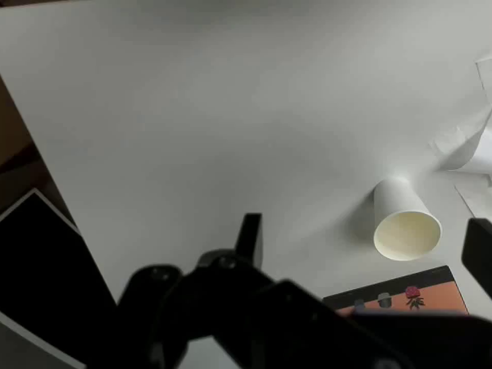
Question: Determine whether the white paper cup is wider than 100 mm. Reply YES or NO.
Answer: NO

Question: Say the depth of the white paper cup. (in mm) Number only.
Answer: 557

